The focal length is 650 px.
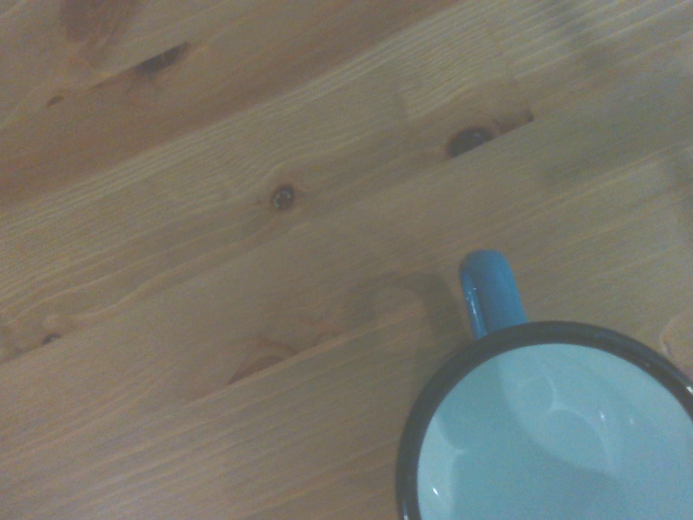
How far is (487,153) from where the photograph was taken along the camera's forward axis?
0.267 meters

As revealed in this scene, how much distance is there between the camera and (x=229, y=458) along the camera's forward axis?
0.262 metres

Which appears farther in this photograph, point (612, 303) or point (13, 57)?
point (13, 57)

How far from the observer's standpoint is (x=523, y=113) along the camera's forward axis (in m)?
0.267

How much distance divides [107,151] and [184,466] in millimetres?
134

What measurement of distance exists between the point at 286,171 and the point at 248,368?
82 millimetres

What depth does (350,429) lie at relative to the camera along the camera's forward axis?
0.260 meters

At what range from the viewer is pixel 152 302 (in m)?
0.271

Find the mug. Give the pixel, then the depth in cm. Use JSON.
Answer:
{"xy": [552, 434], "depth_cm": 25.4}

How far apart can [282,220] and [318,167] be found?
0.027 metres

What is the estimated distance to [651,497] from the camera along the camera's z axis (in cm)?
24.7

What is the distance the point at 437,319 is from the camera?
0.262 meters

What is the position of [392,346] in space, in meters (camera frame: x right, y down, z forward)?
(0.018, 0.035, 0.262)

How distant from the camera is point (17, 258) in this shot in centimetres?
27.7

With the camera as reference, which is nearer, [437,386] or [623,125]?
[437,386]

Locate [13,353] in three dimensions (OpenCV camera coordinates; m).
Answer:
(-0.138, 0.039, 0.273)

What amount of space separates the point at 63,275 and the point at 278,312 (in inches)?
3.61

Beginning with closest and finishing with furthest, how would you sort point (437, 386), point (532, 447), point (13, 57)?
point (437, 386)
point (532, 447)
point (13, 57)
